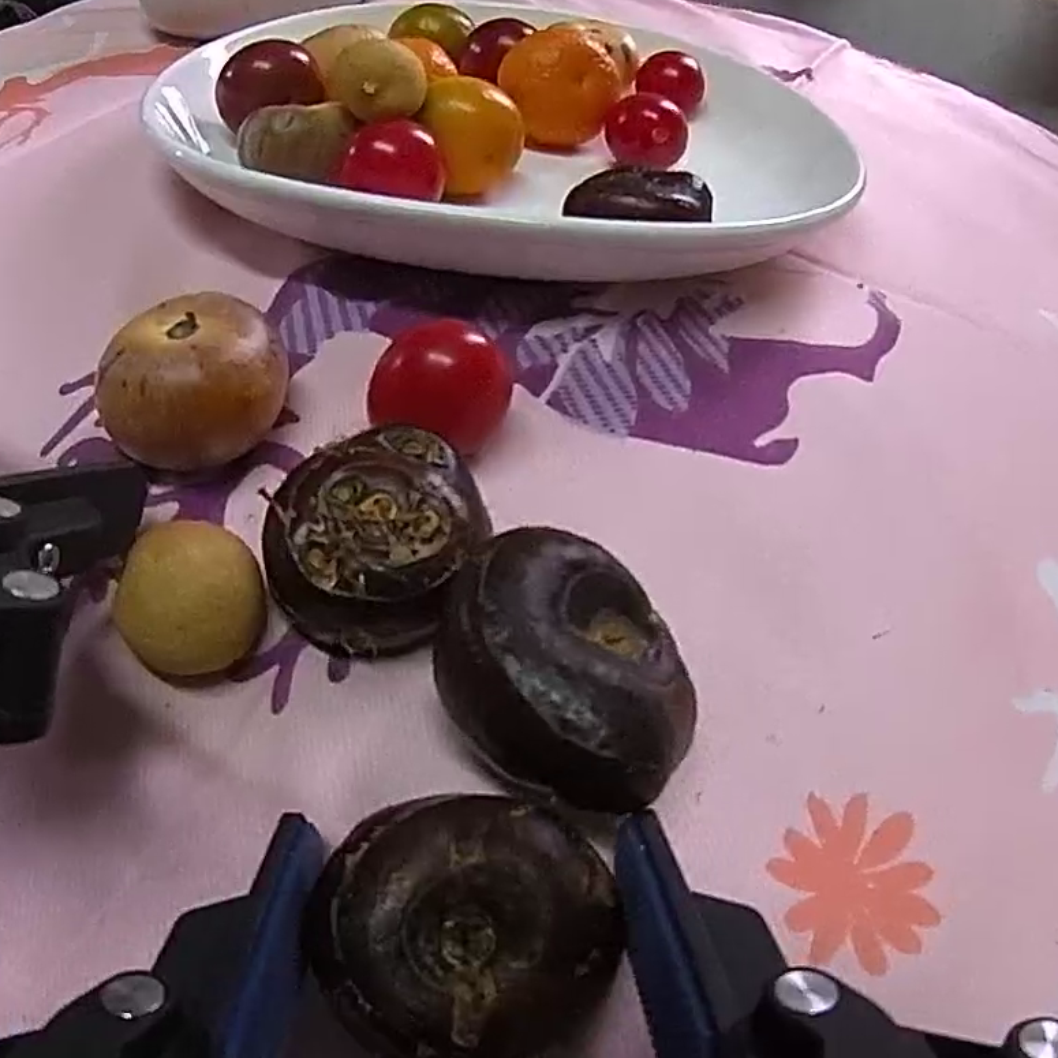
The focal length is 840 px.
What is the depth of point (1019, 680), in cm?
15.4
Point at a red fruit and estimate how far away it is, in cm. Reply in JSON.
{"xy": [389, 159], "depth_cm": 20.3}
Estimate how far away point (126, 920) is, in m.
0.118
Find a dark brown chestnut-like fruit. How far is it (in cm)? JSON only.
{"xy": [556, 664], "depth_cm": 12.3}
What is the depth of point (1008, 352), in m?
0.230
